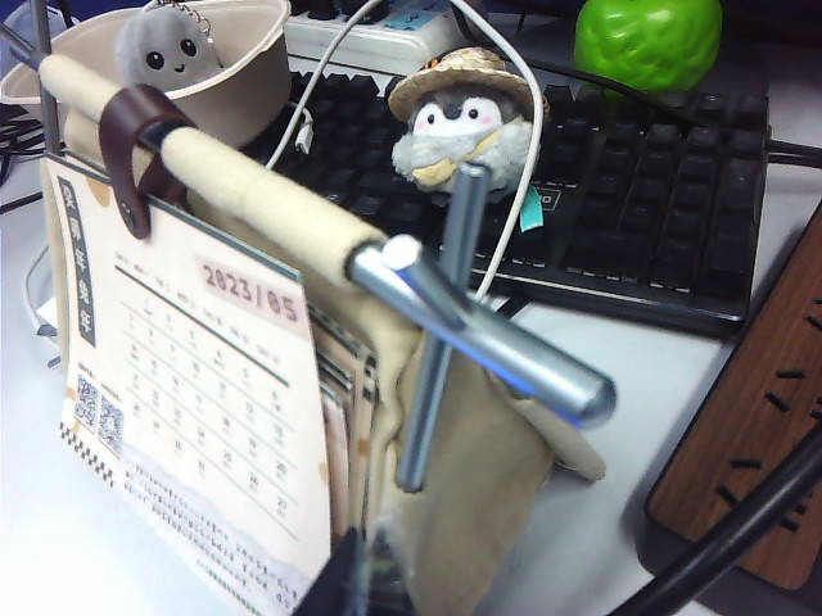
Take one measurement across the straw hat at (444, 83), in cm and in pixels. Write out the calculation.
Physical size ~ 5.9 cm
Edges: (397, 85), (525, 82)
Size in pixels = sqrt((525 - 397)**2 + (85 - 82)**2) = 128 px
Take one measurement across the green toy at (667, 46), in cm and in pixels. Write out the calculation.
Physical size ~ 7.7 cm
Edges: (576, 46), (718, 46)
Size in pixels = 718 - 576 = 142 px
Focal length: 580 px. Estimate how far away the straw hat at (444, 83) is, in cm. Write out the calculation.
Depth = focal length * physical size / size in pixels = 580 * 5.9 / 128 = 26.7 cm
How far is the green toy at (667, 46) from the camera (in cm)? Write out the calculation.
Depth = focal length * physical size / size in pixels = 580 * 7.7 / 142 = 31.5 cm
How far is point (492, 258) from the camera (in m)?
0.275
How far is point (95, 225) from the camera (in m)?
0.186
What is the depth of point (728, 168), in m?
0.270
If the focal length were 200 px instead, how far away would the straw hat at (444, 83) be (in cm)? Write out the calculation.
Depth = focal length * physical size / size in pixels = 200 * 5.9 / 128 = 9.2 cm
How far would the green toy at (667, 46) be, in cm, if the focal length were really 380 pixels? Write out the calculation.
Depth = focal length * physical size / size in pixels = 380 * 7.7 / 142 = 20.6 cm
